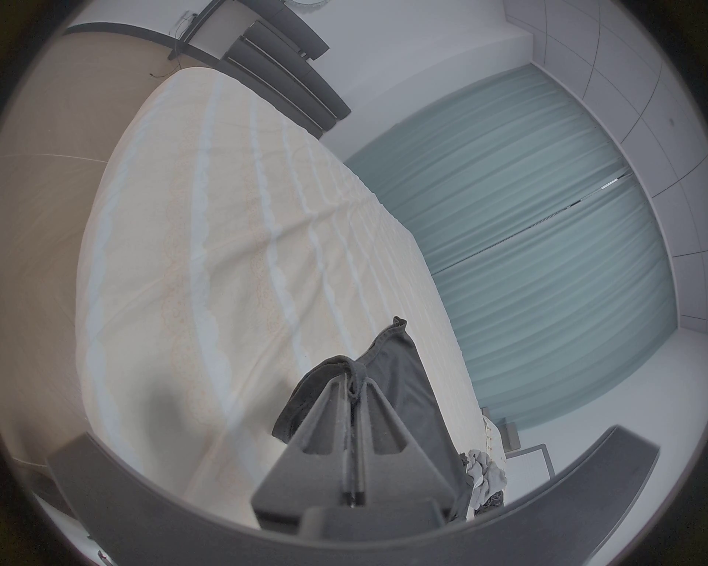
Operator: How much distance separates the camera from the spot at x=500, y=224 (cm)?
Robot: ~126.7 centimetres
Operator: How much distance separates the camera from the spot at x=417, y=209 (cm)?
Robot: ~161.8 centimetres
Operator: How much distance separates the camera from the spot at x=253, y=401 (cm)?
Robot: ~11.0 centimetres
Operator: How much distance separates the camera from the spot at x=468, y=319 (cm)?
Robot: ~139.9 centimetres
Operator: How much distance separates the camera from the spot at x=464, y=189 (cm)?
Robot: ~140.5 centimetres
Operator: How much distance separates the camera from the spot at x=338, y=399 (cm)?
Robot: ~7.4 centimetres
